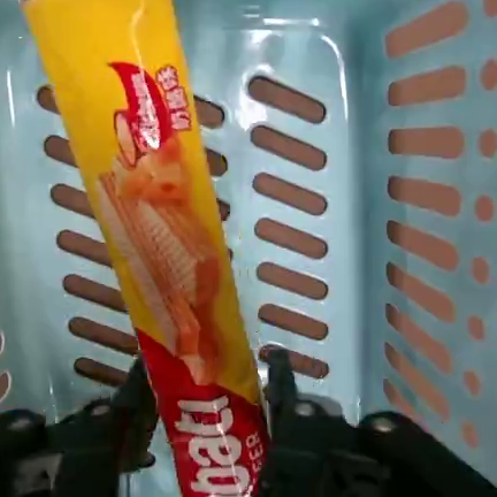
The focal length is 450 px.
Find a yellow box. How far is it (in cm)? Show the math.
Pixel: (152, 198)
Edges: (106, 245), (219, 209)
Apparent span = sqrt((219 - 106)^2 + (245 - 209)^2) = 119 px
Actual span: about 2.8 cm
Distance from the camera = focal length * actual span / apparent span = 450 * 2.8 / 119 = 10.6 cm
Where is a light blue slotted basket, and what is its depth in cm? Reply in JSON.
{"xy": [354, 243], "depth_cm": 21.9}
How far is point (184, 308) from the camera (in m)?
0.108
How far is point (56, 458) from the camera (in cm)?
8.3
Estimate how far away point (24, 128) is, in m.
0.198
